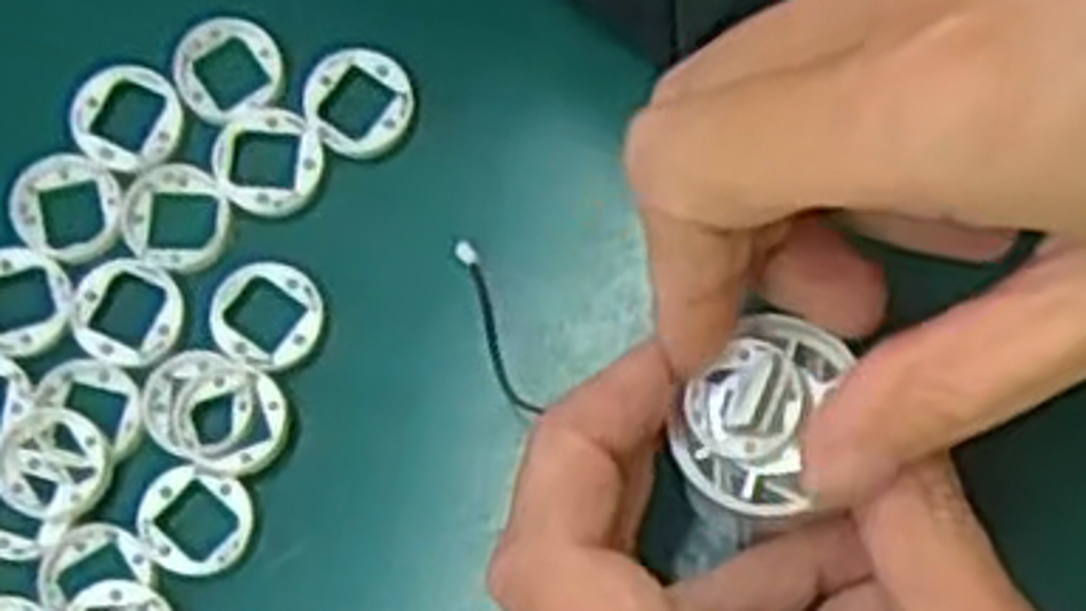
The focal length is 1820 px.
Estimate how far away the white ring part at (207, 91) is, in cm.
37.1
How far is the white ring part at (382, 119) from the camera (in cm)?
36.7
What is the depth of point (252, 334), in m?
0.357
